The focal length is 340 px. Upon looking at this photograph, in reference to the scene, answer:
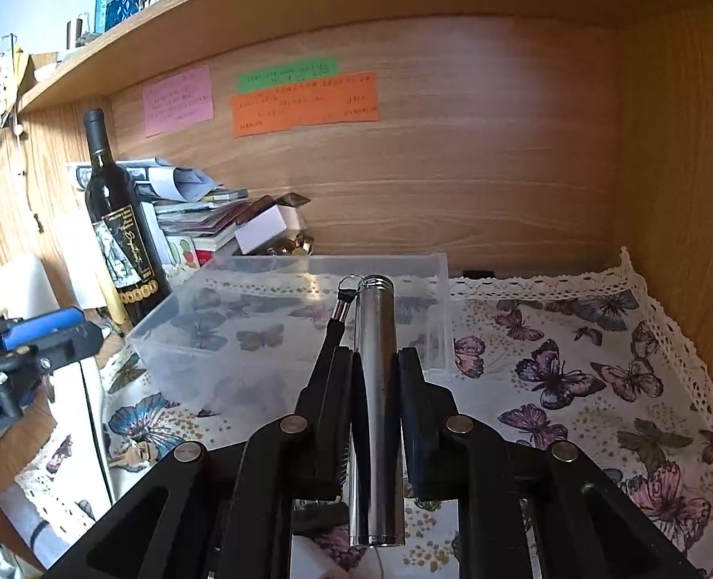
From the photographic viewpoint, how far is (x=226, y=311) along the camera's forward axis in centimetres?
40.0

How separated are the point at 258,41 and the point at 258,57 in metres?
0.03

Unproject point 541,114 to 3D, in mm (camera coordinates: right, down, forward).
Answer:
(222, -210, 330)

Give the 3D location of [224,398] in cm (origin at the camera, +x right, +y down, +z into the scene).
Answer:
(-10.4, 8.6, 24.7)

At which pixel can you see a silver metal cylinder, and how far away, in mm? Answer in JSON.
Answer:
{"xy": [374, 407], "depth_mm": 95}

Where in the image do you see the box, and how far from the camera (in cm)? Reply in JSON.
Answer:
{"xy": [268, 341], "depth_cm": 34.6}

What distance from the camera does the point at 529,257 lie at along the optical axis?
425 millimetres

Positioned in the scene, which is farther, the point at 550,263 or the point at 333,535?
the point at 550,263

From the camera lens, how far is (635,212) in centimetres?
28.9

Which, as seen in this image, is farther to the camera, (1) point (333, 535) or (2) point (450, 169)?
(2) point (450, 169)

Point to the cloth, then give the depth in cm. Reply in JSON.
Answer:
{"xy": [574, 380], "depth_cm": 24.0}

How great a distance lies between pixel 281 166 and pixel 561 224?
38.8 cm

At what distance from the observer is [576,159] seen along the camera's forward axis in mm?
344

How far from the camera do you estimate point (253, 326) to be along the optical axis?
1.226 feet

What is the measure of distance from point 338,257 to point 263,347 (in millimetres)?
118

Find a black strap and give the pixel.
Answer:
(333, 329)

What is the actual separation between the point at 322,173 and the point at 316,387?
0.39m

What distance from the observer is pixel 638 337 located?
26.3 centimetres

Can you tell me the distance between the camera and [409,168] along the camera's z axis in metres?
0.41

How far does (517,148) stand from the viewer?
36.1 centimetres
